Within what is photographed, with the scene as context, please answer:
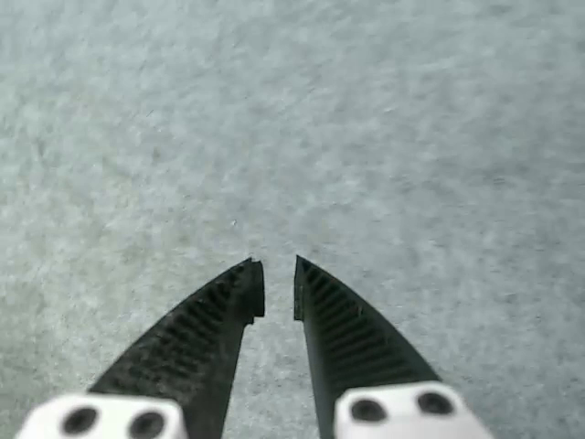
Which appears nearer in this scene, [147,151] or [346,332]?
[346,332]

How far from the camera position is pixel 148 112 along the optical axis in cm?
27.6

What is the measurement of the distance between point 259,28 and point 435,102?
12.1 cm

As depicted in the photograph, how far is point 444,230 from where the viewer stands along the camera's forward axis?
26.0cm

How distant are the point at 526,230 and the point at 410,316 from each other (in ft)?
0.29

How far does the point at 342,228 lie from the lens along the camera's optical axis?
26.6 cm

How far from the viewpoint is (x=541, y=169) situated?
25.5cm

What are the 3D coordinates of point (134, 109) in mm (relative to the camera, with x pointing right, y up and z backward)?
(-101, 68, -276)

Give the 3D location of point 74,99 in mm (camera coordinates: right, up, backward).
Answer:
(-143, 76, -280)

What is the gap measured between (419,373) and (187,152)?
0.729 ft

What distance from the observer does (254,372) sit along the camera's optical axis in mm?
272

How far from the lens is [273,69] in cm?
26.8

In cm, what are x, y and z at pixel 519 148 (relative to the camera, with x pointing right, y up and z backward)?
(14.2, 3.9, -25.5)

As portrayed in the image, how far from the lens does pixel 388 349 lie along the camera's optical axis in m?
0.09

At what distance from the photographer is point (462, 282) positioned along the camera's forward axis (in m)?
0.26

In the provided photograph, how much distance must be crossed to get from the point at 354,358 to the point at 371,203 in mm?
180

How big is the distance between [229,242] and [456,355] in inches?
6.30

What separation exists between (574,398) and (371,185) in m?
0.18

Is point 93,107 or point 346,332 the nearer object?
point 346,332

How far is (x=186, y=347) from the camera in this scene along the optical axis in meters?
0.09
